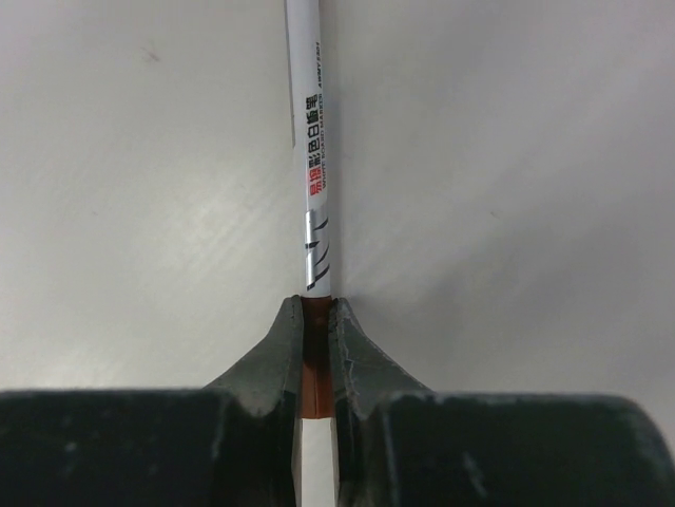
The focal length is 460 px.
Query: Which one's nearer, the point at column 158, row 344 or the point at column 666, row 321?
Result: the point at column 666, row 321
